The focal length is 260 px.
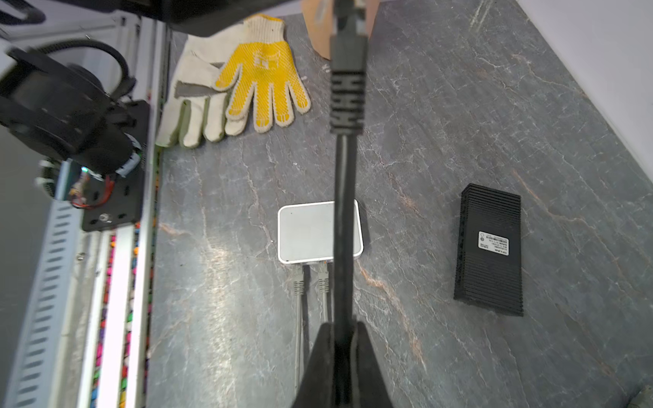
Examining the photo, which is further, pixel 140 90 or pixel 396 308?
pixel 140 90

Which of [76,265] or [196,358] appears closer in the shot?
[196,358]

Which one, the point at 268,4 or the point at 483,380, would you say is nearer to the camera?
the point at 268,4

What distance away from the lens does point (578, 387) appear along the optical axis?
0.275 metres

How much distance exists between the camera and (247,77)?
43.0 centimetres

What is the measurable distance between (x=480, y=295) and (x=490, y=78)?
0.357 m

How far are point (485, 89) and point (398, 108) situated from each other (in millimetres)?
162

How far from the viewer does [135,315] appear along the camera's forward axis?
0.324m

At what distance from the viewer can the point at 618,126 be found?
38.6 centimetres

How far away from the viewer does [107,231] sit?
36.1 cm

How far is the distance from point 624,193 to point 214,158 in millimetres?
601

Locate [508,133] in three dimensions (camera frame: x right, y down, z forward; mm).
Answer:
(290, -106, 391)

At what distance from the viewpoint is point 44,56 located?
0.876 ft

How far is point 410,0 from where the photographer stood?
513mm

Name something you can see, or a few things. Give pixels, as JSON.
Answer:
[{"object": "dark cable", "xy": [343, 208]}]

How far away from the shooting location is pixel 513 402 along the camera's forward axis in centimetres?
27.4

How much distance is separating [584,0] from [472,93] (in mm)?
249

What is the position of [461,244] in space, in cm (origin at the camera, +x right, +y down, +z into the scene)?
(17.3, 4.8, 32.3)
